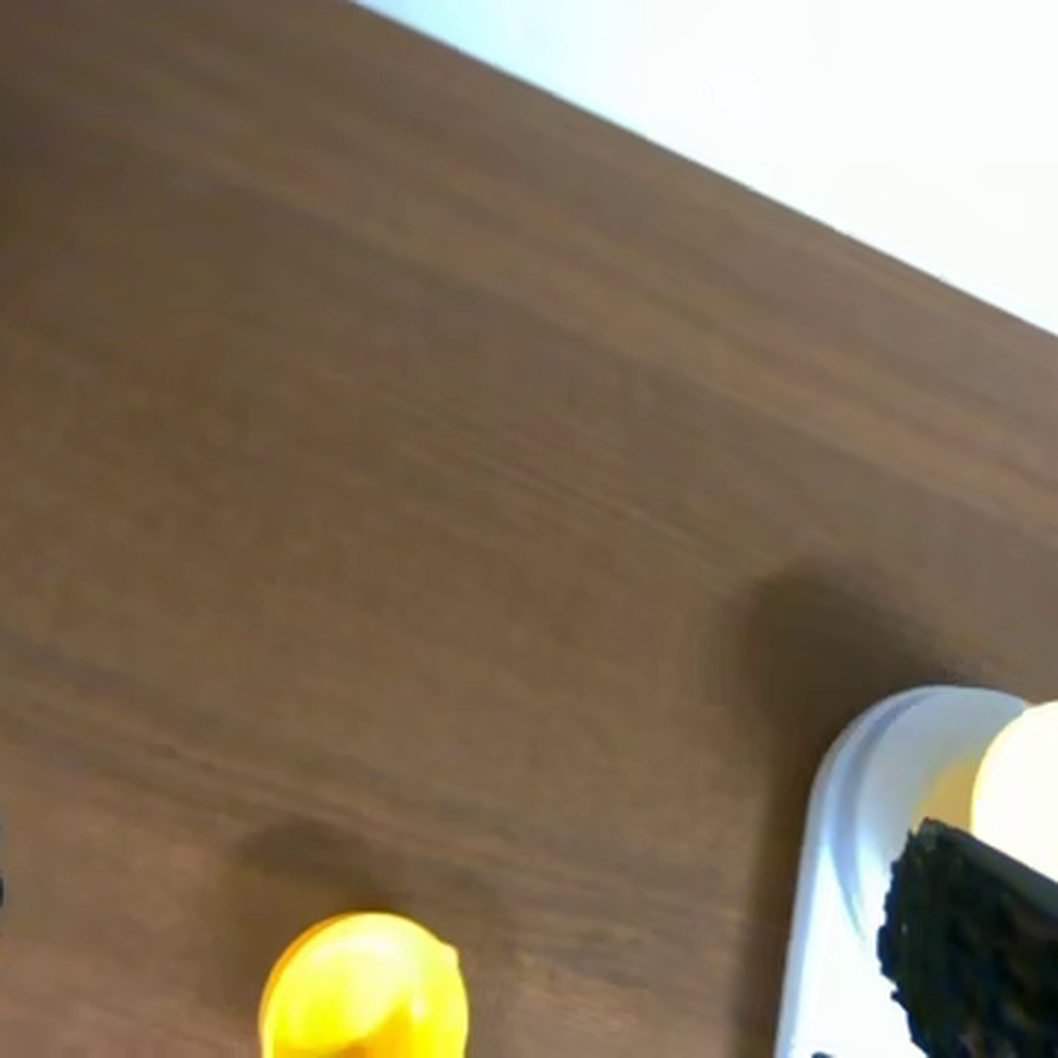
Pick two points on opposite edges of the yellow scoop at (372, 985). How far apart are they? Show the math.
Physical size ≈ 6.2 cm
Edge pixels: (265, 985), (462, 985)
Size in the image = 462 − 265 = 197 px
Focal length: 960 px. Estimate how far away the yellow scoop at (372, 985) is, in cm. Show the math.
Distance from the camera = focal length × physical size / size in the image = 960 × 6.2 / 197 = 30.2 cm
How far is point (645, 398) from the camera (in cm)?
46.1
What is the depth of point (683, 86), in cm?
49.8
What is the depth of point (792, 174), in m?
0.523
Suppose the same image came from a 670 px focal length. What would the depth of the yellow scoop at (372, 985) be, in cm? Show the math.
Distance from the camera = focal length × physical size / size in the image = 670 × 6.2 / 197 = 21.1 cm
